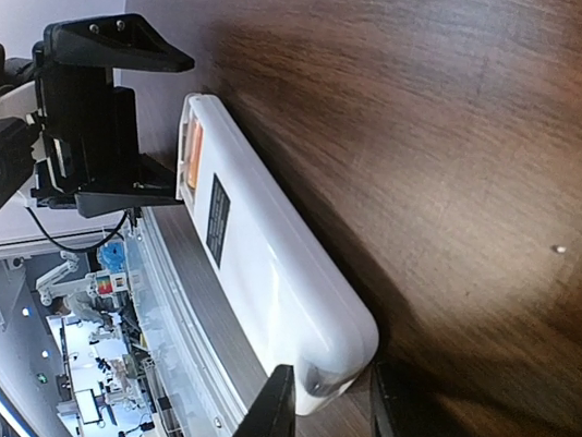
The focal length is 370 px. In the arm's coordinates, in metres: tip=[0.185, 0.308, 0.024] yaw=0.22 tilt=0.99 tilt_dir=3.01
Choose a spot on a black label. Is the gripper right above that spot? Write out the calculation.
Black label: pixel (218, 201)
Where the gripper would land: (332, 380)
Gap right in the picture ≈ -0.058 m
Gap up in the picture ≈ 0.044 m
Picture right, in the arm's axes = (cos(yaw), sin(yaw)) = (cos(0.22), sin(0.22)) = (0.976, 0.218)
Picture up, in the arm's axes = (-sin(yaw), cos(yaw)) = (-0.218, 0.976)
Move = gap right × picture right + gap up × picture up = -0.058 × (0.976, 0.218) + 0.044 × (-0.218, 0.976) = (-0.066, 0.030) m
New position = tip + move = (0.185, 0.308) + (-0.066, 0.030) = (0.119, 0.338) m
Distance to move = √((-0.066)² + 0.030²) = 0.072 m
Lined up (within 0.02 m)? 0.072 ≥ 0.02, so no
